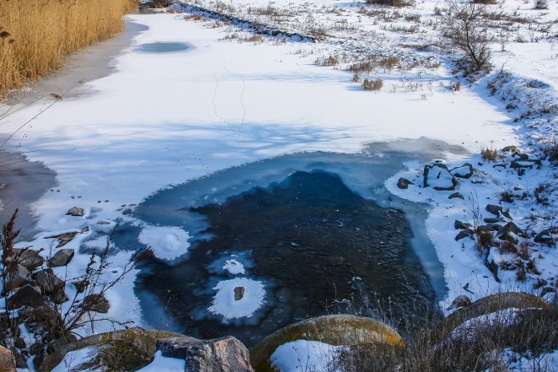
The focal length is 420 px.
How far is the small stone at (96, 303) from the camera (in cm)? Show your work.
Edge pixels: (83, 303), (109, 303)
True size ≈ 22.6 cm
Apparent size = 109 - 83 = 26 px
Depth = focal length * true size / apparent size = 420 * 22.6 / 26 = 365.1 cm
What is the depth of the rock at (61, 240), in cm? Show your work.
Edge pixels: (45, 238), (77, 231)
True size ≈ 34.0 cm
Apparent size = sqrt((77 - 45)^2 + (238 - 231)^2) = 33 px
Depth = focal length * true size / apparent size = 420 * 34.0 / 33 = 432.7 cm
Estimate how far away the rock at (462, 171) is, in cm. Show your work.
Edge pixels: (451, 173), (472, 165)
True size ≈ 34.6 cm
Apparent size = sqrt((472 - 451)^2 + (173 - 165)^2) = 22 px
Depth = focal length * true size / apparent size = 420 * 34.6 / 22 = 660.5 cm
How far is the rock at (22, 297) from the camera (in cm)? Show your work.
Edge pixels: (5, 301), (43, 296)
True size ≈ 31.0 cm
Apparent size = sqrt((43 - 5)^2 + (301 - 296)^2) = 38 px
Depth = focal length * true size / apparent size = 420 * 31.0 / 38 = 342.6 cm
